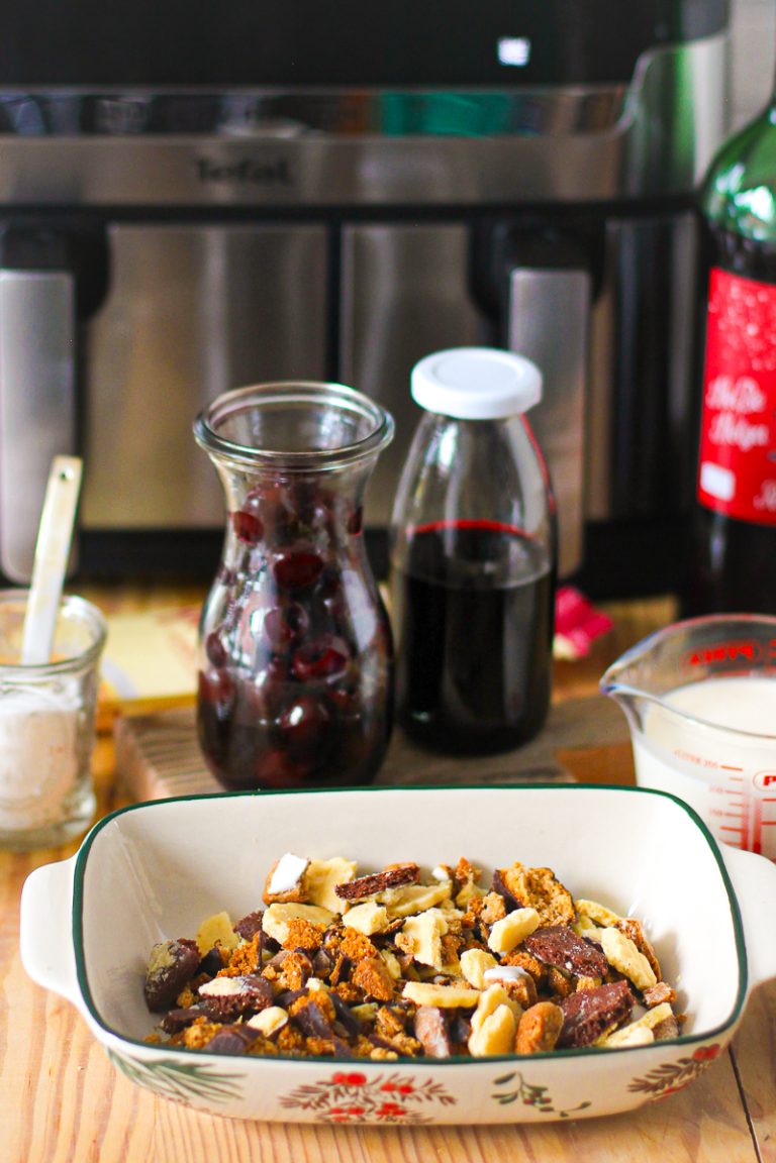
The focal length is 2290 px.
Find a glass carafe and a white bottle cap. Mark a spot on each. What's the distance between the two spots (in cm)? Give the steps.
Glass carafe: pixel (292, 592), depth ~ 77.5 cm
White bottle cap: pixel (476, 383), depth ~ 80.0 cm
Difference across the image ~ 9.7 cm
Depth difference = 80.0 - 77.5 = 2.5 cm
Distance = sqrt(difference across the image**2 + depth difference**2) = sqrt(9.7**2 + 2.5**2) = 10.0 cm
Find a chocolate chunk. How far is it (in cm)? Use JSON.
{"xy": [567, 951], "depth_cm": 71.3}
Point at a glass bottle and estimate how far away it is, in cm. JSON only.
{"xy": [475, 557], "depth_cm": 82.3}
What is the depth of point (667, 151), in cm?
91.1
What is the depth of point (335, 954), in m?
0.713
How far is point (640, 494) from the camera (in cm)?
96.5
